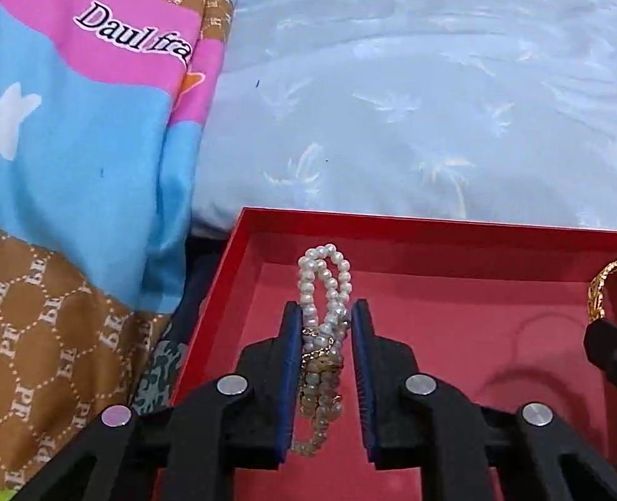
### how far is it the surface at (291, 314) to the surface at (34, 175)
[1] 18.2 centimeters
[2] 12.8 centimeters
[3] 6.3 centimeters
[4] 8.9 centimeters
[1]

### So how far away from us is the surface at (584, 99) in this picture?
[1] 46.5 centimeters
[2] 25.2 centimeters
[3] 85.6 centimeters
[2]

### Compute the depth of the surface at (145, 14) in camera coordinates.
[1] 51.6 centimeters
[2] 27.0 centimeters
[2]

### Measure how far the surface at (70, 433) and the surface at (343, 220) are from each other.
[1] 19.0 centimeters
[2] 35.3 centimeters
[1]

